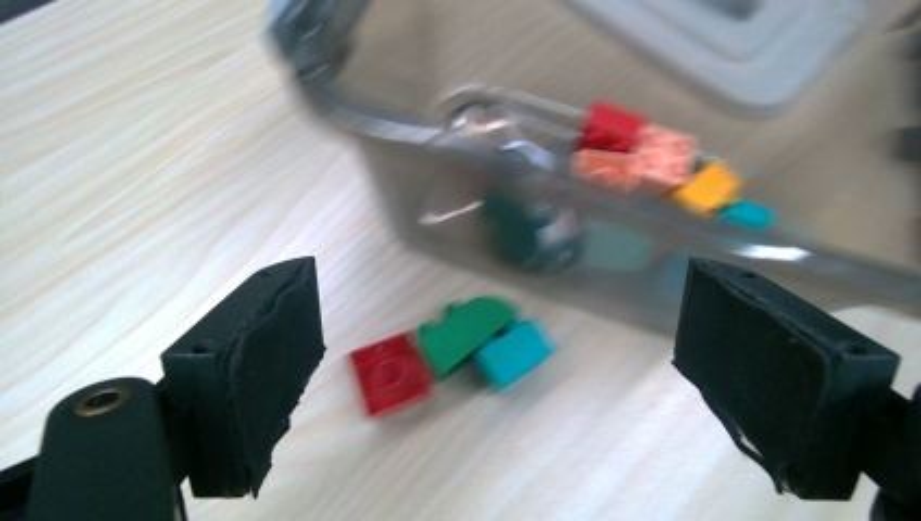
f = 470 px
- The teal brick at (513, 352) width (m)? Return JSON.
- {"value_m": 0.020}
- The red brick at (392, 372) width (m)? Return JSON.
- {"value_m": 0.032}
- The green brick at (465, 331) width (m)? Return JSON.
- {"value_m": 0.024}
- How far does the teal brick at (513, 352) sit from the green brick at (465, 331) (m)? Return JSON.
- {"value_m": 0.024}
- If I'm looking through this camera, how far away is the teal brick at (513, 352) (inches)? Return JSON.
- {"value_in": 8.5}
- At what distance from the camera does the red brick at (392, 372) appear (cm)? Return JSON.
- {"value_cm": 22.1}
